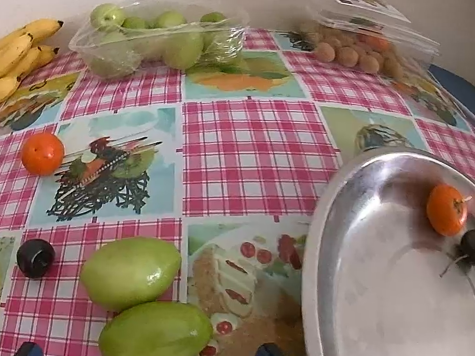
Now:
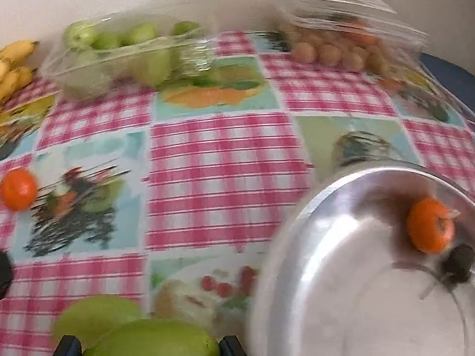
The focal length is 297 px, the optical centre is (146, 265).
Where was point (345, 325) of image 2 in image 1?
[377, 295]
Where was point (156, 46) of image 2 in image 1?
[188, 29]
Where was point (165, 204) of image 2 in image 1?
[200, 174]
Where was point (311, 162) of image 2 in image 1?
[337, 147]
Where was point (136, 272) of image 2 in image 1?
[173, 236]
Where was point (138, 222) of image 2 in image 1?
[173, 188]
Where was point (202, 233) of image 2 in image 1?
[238, 202]
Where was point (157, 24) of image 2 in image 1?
[185, 13]
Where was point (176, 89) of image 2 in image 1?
[205, 74]
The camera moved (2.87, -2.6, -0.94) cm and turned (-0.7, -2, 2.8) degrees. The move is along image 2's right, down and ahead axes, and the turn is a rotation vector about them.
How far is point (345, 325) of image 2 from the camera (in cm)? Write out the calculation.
Match in image 1: (377, 295)
Lens distortion: too large to triangulate
Depth ≈ 14.5 cm
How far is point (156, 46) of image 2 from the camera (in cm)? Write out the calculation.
Match in image 1: (188, 29)
Lens distortion: too large to triangulate
Depth ≈ 21.5 cm
